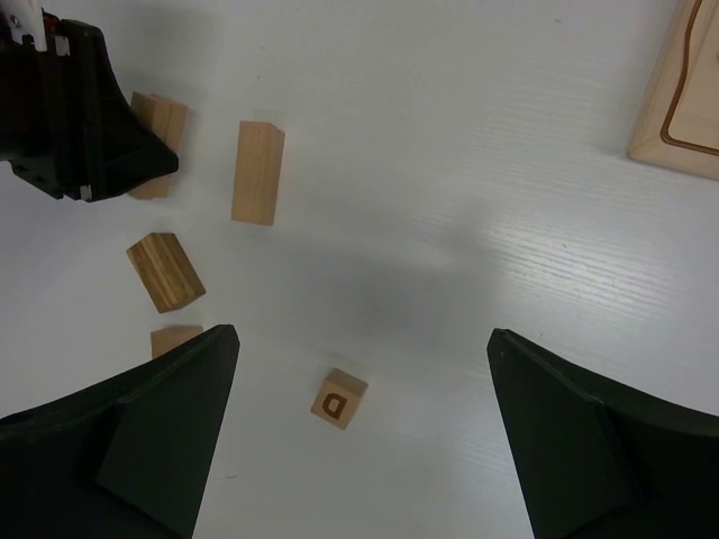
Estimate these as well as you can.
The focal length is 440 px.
Prompt: For this image, is the grain-faced block at [164, 271] less than 74 cm away from the camera?
Response: Yes

Prompt: How far back from the lens is the point at [540, 325]? A rough figure will do.
Response: Approximately 32 cm

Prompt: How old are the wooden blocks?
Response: The photo can't show their age.

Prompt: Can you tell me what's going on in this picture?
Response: Several wooden blocks lie on a pale surface, with black gripper parts at the edges and part of a light wooden object with a grooved border in the upper right corner.

Prompt: What's farther from the viewpoint: the point at [216, 430] or the point at [188, 226]?
Response: The point at [188, 226]

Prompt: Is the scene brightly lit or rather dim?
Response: It's rather dim, with a soft sheen of light on the pale surface.

Prompt: More than 21 cm between the camera and the point at [284, 515]?
Response: Yes

